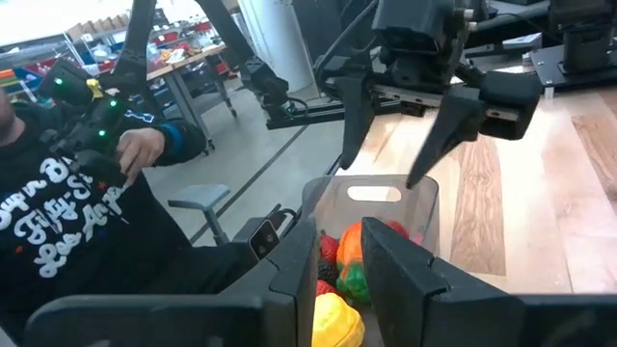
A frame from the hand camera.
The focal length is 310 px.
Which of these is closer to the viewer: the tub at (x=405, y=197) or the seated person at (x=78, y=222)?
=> tub
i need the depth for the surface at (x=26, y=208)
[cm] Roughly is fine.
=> 62
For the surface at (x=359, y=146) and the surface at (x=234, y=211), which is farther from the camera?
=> surface at (x=234, y=211)
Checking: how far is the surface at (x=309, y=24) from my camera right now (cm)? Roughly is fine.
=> 350
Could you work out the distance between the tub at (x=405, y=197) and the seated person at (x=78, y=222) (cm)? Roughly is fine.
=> 69
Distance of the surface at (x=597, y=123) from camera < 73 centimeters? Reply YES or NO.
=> YES
